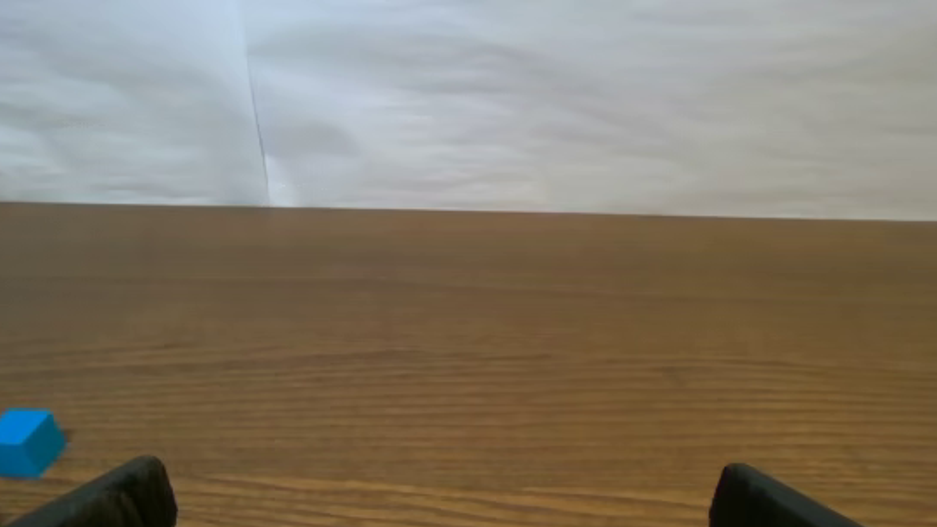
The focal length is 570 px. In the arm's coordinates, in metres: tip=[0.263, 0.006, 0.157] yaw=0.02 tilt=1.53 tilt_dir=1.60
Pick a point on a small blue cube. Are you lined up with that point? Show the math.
Small blue cube: at (19, 443)
Going straight down, the gripper lands: below the image
Gap right in the image: about -0.232 m
Gap up in the image: about 0.152 m
Image right, in the arm's axes = (cos(yaw), sin(yaw)) = (cos(0.02), sin(0.02)) = (1.000, 0.020)
Image up, in the arm's axes = (-sin(yaw), cos(yaw)) = (-0.020, 1.000)
Move = gap right * image right + gap up * image up = -0.232 * (1.000, 0.020) + 0.152 * (-0.020, 1.000) = (-0.235, 0.147) m
Goal = tip + move = (0.263, 0.006) + (-0.235, 0.147) = (0.028, 0.153) m
Distance to move = sqrt((-0.235)^2 + 0.147^2) = 0.277 m
Lined up (within 0.02 m)? 0.277 >= 0.02, so no
